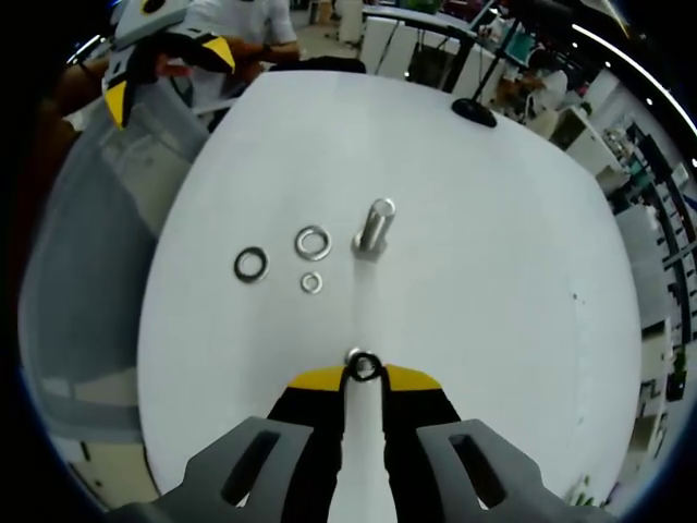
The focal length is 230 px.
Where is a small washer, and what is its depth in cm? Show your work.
Position in the image: (308, 255)
Opposite edges: (295, 243), (331, 243)
Size in the image = 331 - 295 = 36 px
Real size: about 3.4 cm
Depth = focal length * real size / size in the image = 230 * 3.4 / 36 = 21.7 cm
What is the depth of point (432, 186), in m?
0.264
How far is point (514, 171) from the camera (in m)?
0.318
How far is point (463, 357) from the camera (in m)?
0.194
